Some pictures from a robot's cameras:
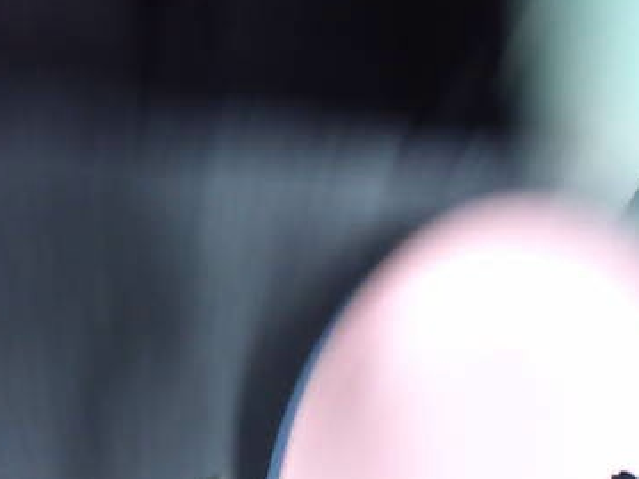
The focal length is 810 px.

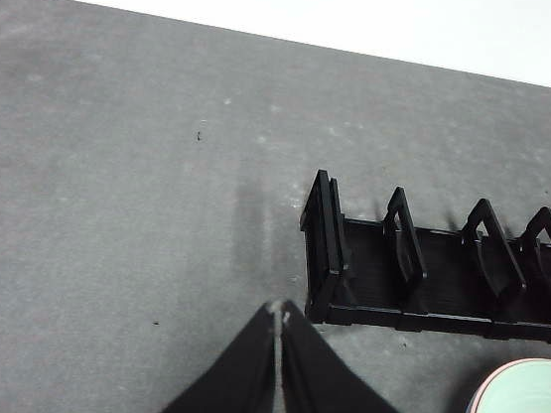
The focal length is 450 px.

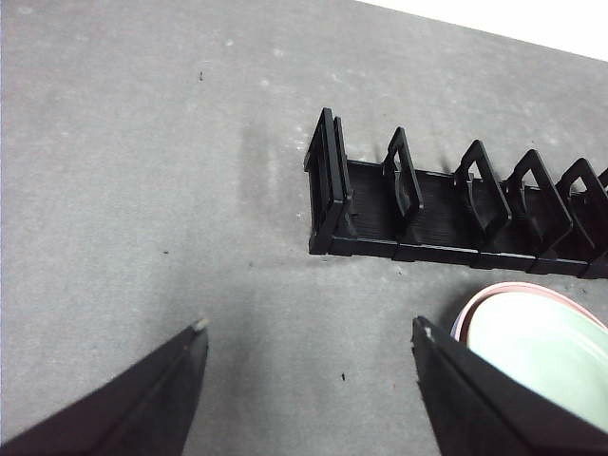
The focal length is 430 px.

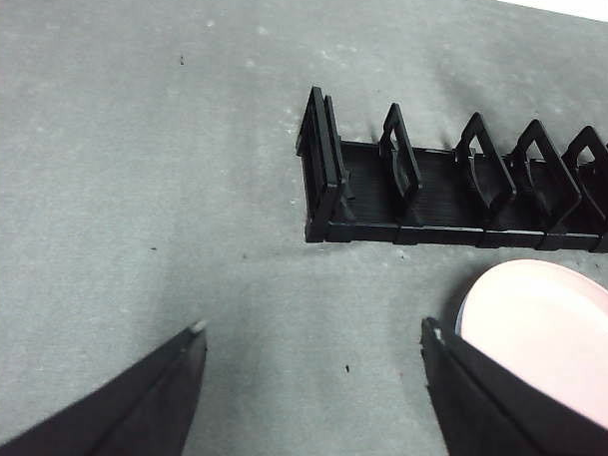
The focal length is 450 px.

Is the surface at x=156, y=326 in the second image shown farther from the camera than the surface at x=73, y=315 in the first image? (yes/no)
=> yes
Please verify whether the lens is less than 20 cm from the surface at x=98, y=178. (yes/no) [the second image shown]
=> no
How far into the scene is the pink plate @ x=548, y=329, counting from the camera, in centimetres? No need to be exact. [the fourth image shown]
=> about 39 cm
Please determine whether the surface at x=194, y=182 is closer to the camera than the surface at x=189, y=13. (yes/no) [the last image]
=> yes
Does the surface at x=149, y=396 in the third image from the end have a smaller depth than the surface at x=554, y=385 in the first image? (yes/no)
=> no
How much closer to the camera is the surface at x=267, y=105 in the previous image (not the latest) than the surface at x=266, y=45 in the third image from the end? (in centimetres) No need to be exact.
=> 21 cm
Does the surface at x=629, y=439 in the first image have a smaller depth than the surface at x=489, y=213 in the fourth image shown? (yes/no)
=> yes
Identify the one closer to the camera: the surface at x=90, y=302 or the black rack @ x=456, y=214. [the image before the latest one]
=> the surface at x=90, y=302
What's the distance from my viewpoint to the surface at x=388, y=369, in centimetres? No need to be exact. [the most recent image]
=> about 35 cm
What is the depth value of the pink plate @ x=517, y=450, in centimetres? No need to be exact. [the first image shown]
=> about 26 cm
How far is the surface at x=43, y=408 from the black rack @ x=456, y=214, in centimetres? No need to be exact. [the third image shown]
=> about 40 cm
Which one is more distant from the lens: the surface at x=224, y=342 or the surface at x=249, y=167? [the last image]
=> the surface at x=249, y=167
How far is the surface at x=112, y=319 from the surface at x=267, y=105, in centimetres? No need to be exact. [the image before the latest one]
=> about 30 cm
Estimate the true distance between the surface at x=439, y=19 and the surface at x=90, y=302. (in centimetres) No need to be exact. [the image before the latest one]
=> about 72 cm
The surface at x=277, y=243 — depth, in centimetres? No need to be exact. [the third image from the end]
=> about 45 cm
